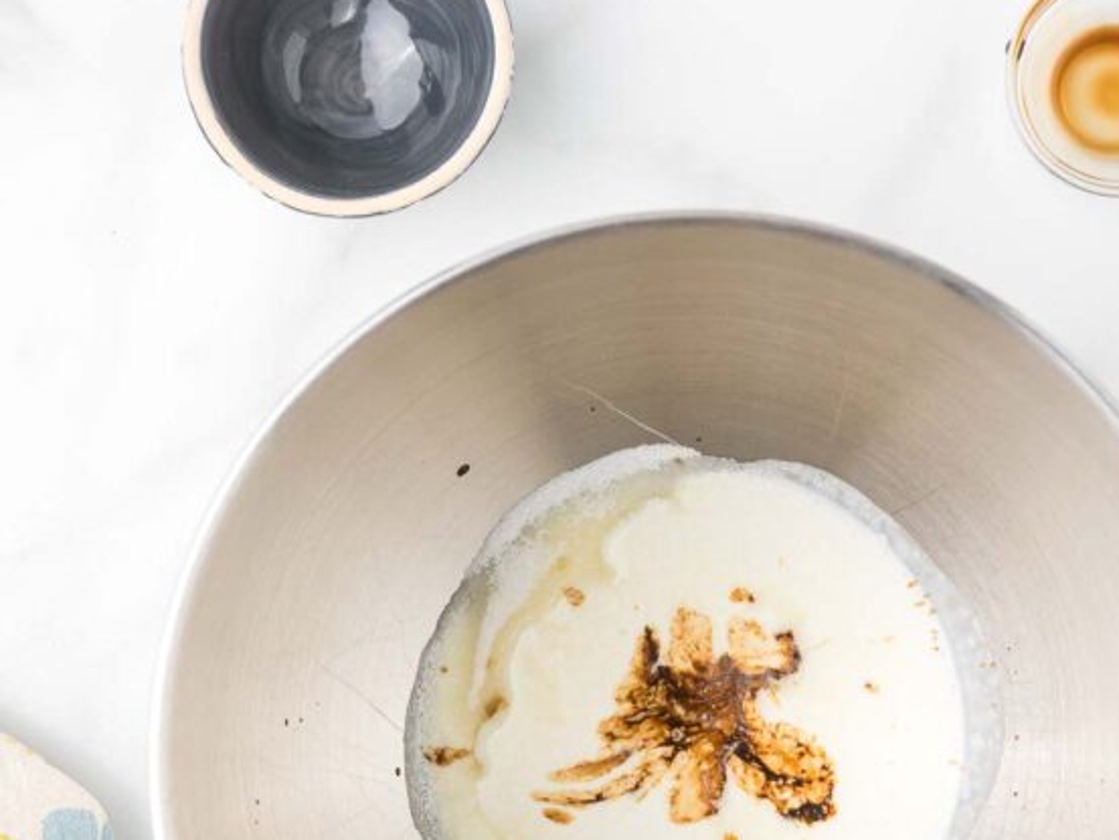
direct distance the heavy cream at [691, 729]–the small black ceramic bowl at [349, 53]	18.1cm
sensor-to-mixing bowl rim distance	51.6cm
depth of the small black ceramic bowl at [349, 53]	58.0cm
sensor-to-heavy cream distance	58.9cm
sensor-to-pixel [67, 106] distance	58.5cm
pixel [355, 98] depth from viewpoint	58.2cm
